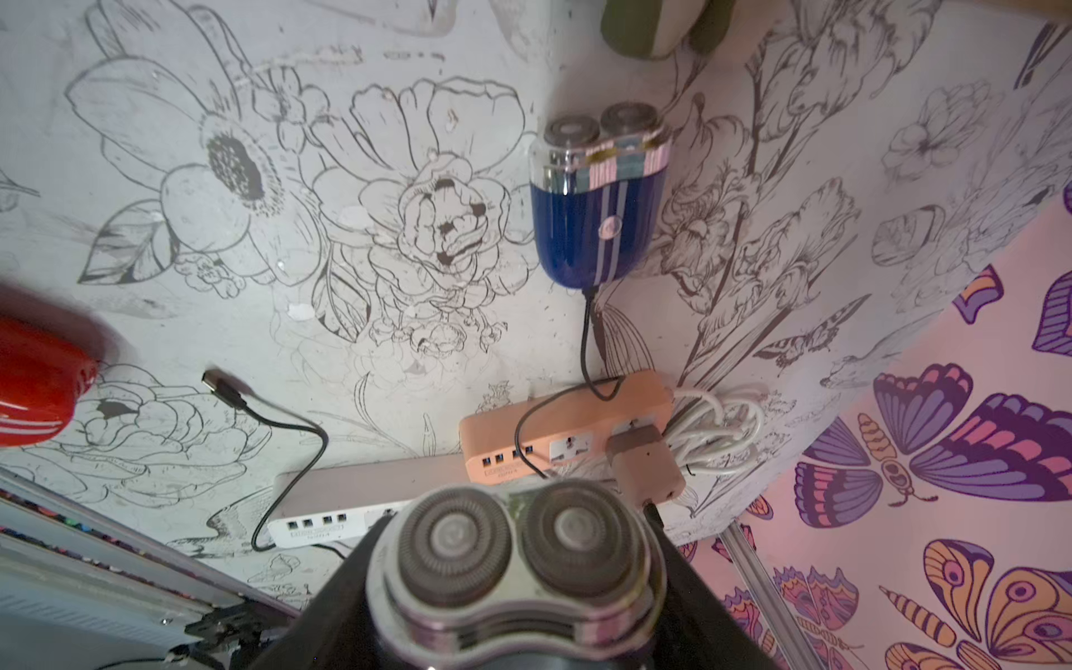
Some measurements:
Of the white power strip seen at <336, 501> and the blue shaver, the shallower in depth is the blue shaver.
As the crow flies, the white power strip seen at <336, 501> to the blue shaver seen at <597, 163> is 26.3 cm.
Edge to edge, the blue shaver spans 5.3 cm.
